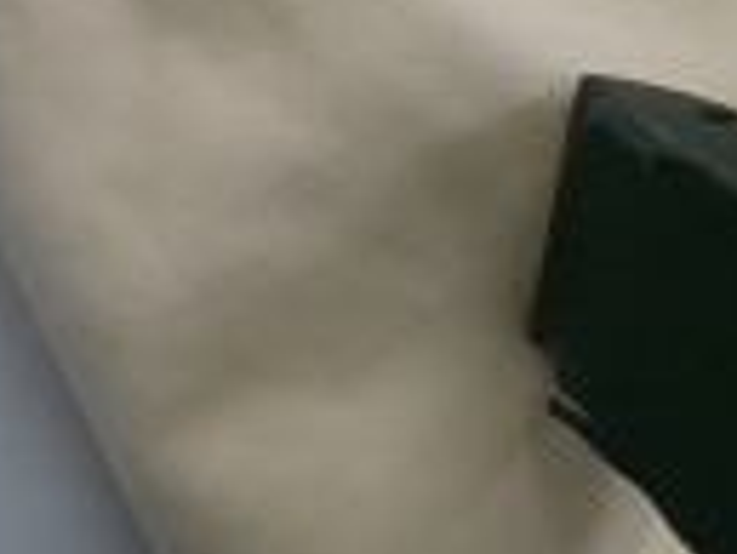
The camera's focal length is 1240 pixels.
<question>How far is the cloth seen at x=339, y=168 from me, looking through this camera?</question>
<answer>I'd estimate 9.8 centimeters.</answer>
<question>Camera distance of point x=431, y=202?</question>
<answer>The camera is 10.2 centimeters from point x=431, y=202.</answer>
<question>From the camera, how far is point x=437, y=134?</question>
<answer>It's 10.2 centimeters away.</answer>
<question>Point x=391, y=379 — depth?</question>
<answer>Point x=391, y=379 sits about 10.0 centimeters away.</answer>
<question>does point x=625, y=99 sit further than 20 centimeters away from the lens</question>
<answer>no</answer>
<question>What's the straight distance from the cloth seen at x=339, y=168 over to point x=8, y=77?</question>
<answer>About 2.6 centimeters apart.</answer>
